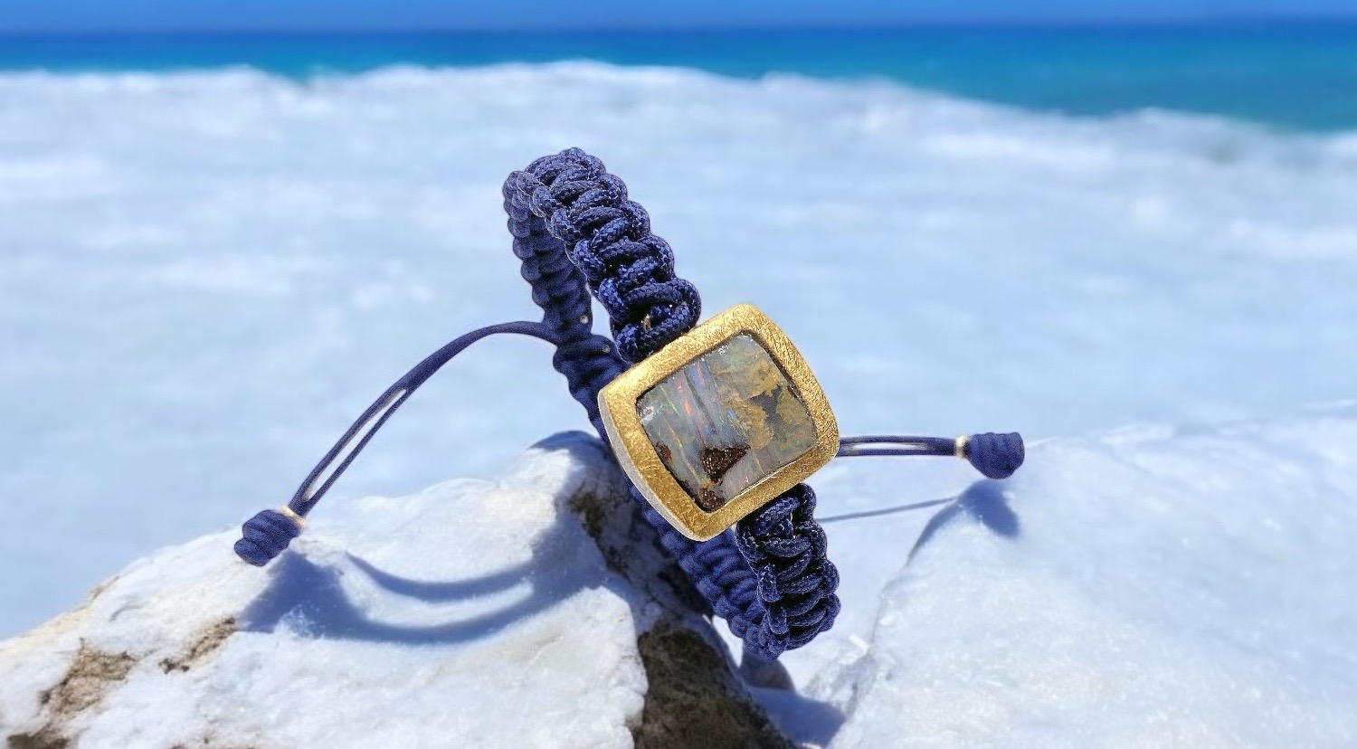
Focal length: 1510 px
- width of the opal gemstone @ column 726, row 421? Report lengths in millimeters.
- 17 mm
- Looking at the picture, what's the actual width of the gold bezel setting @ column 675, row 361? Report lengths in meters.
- 0.024 m
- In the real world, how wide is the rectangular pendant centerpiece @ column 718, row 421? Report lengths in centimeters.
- 2.4 cm
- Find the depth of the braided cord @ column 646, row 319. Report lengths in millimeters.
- 174 mm
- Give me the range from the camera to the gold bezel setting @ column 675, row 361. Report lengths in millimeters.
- 172 mm
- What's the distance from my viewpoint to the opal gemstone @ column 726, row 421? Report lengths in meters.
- 0.173 m
